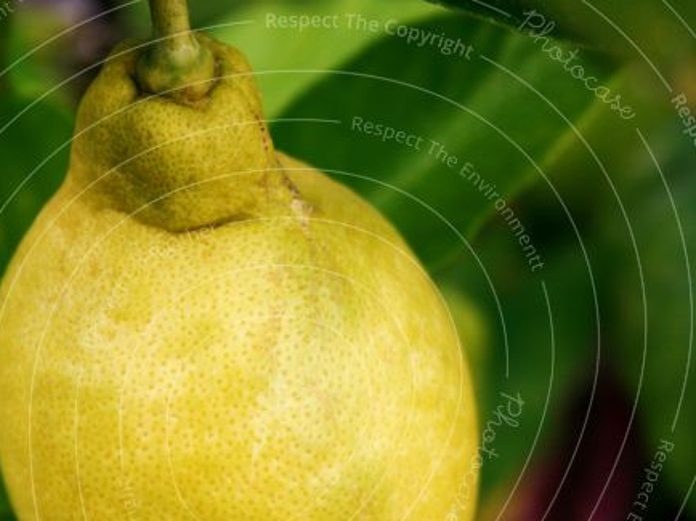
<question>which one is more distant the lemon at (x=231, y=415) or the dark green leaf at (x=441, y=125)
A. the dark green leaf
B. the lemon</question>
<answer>A</answer>
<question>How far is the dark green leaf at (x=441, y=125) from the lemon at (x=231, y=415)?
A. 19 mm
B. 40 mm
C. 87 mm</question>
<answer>C</answer>
